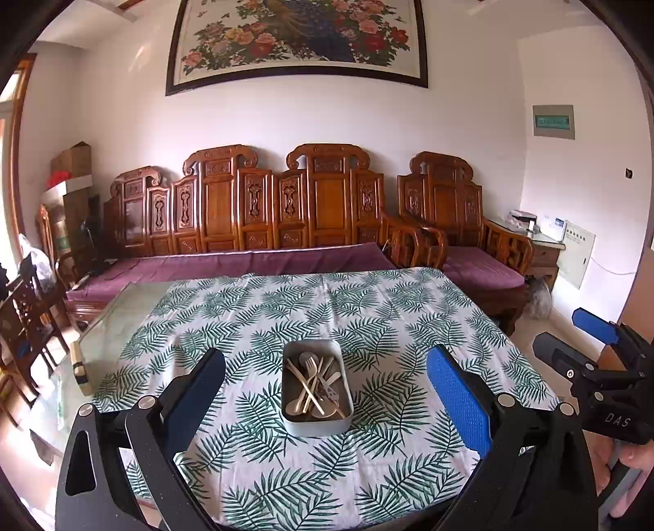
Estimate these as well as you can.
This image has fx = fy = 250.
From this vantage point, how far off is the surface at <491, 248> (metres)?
1.500

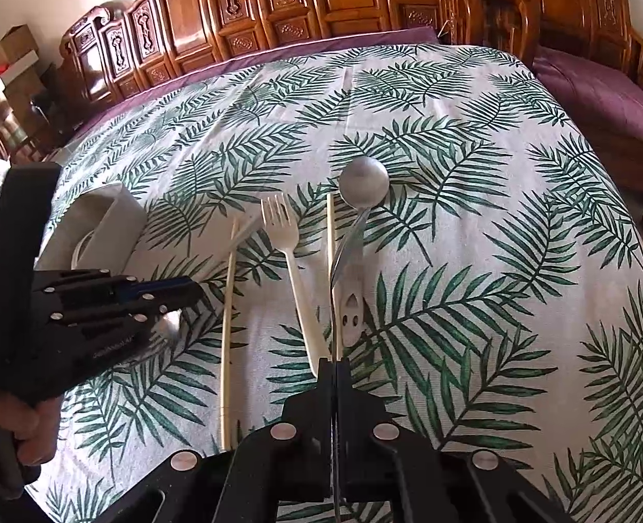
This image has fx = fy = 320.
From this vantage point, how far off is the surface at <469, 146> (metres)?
0.279

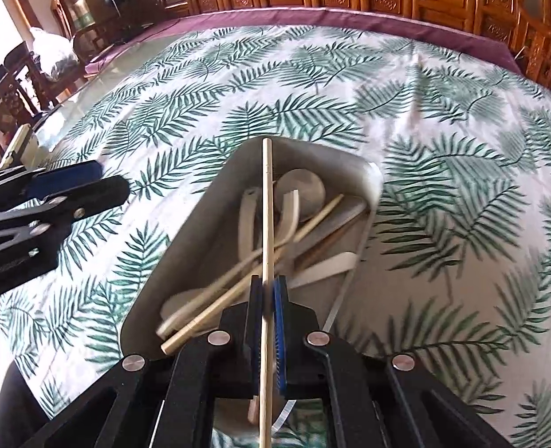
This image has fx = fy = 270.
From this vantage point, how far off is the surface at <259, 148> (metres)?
0.230

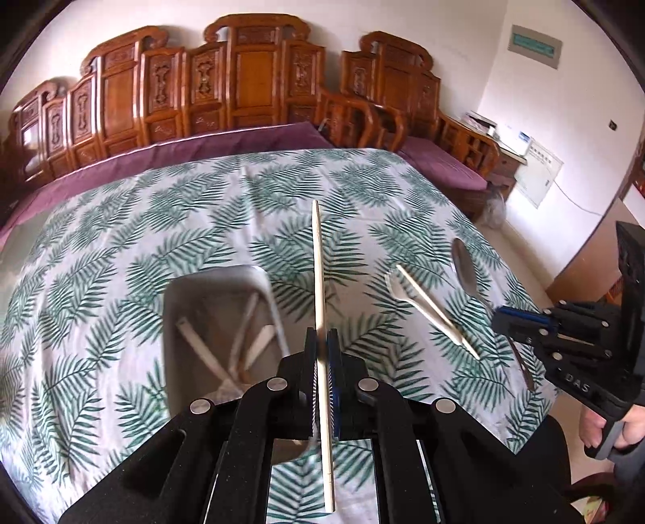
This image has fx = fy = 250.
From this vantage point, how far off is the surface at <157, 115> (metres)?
0.809

